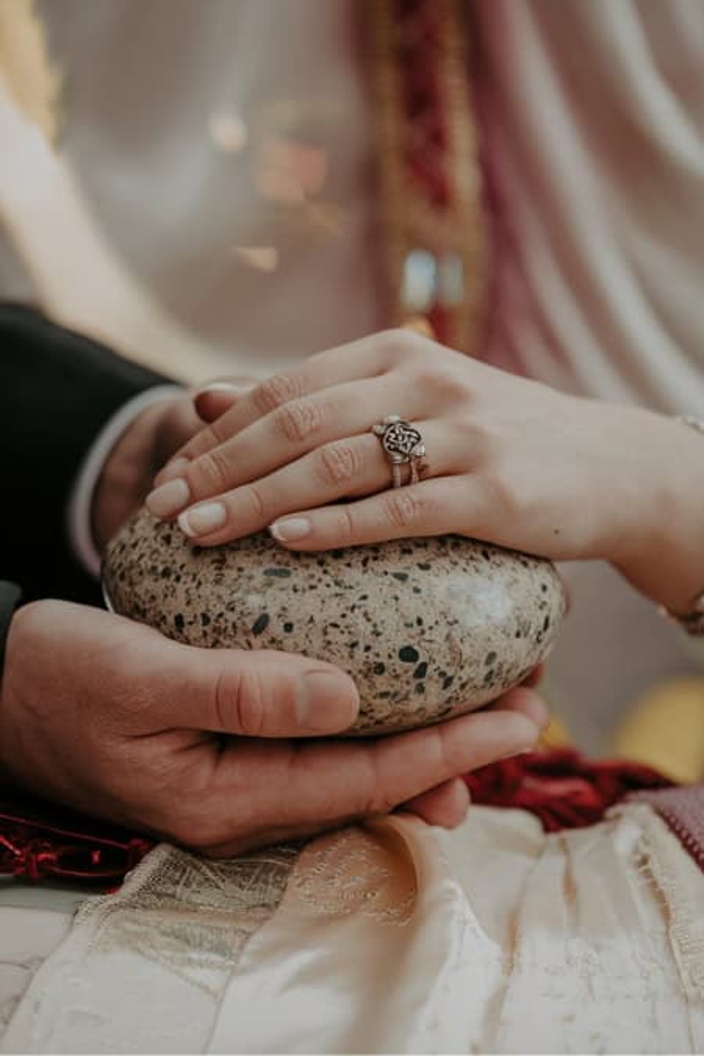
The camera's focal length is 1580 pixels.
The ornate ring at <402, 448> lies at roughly 48.0 centimetres from the camera.
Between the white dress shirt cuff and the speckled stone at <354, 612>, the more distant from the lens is the white dress shirt cuff.
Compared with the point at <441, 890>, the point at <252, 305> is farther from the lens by 41.8 centimetres.
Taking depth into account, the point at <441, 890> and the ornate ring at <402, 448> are 13.2 centimetres apart.
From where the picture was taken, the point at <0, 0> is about 80.1 centimetres away.
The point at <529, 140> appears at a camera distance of 81.4 centimetres.
